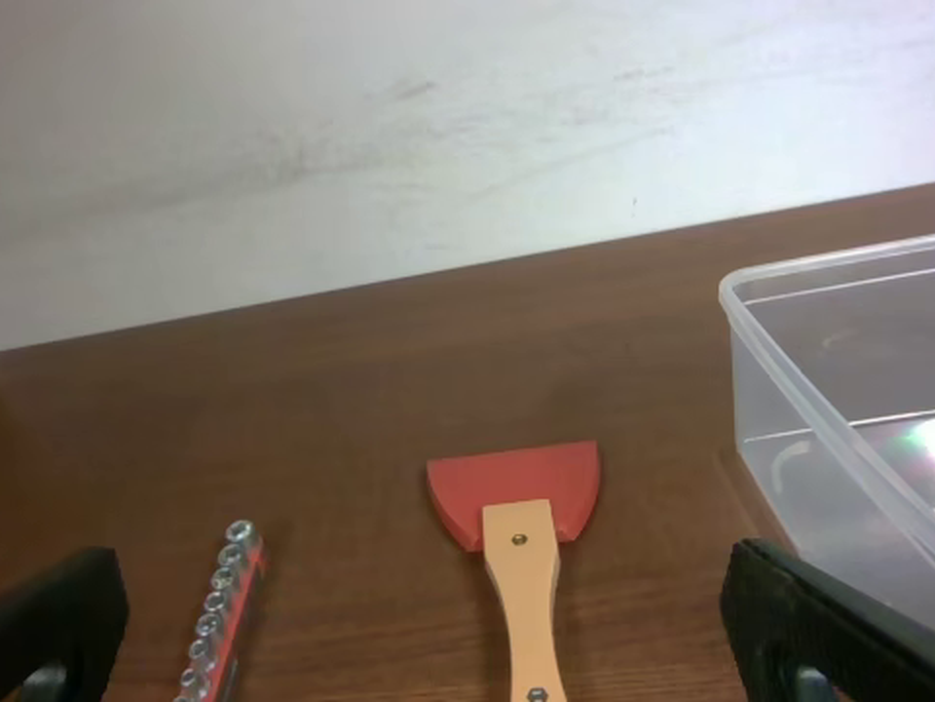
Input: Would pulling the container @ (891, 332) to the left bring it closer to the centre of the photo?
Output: Yes.
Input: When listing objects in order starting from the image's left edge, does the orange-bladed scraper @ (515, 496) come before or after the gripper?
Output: After.
